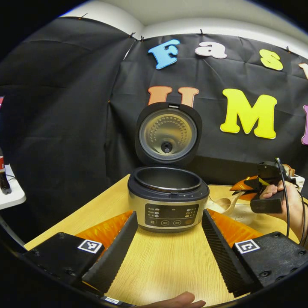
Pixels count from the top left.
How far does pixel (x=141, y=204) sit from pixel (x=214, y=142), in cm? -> 54.9 centimeters
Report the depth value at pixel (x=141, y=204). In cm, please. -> 25.6 centimeters
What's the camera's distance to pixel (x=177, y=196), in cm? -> 25.3 centimeters
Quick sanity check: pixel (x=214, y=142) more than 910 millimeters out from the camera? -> no
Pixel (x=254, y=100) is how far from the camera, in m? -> 0.515 meters
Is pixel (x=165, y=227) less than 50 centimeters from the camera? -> yes
